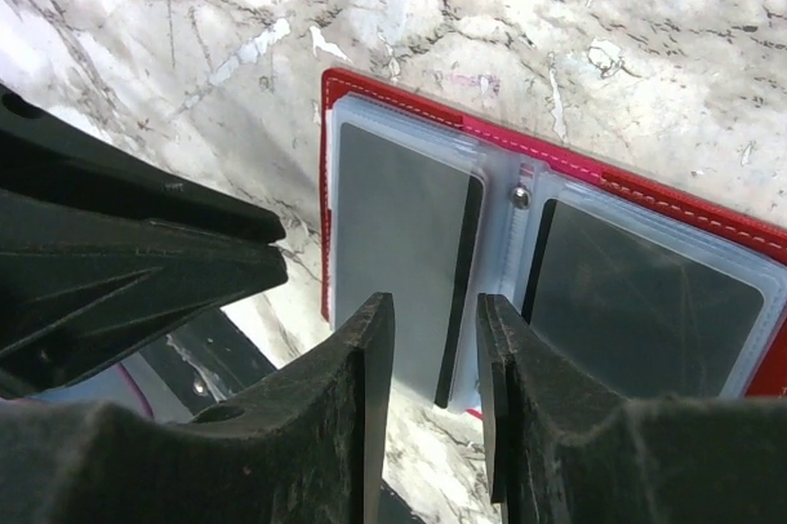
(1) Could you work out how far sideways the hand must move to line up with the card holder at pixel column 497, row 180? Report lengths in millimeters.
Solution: right: 17
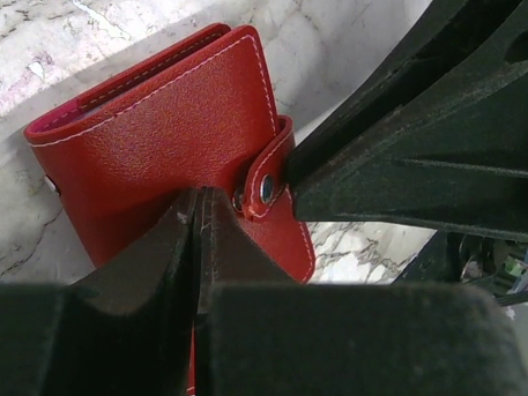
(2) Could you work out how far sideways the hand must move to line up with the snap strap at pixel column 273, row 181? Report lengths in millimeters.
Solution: right: 24
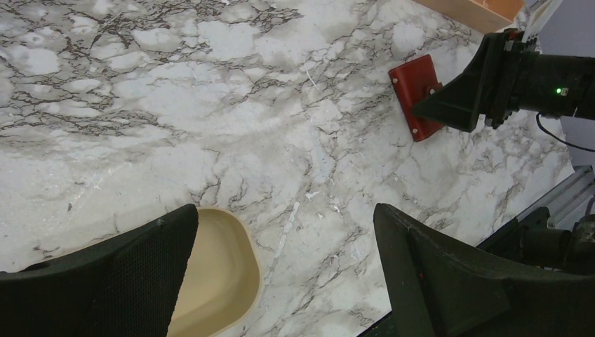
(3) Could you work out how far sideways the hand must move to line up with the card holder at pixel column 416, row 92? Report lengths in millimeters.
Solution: right: 166
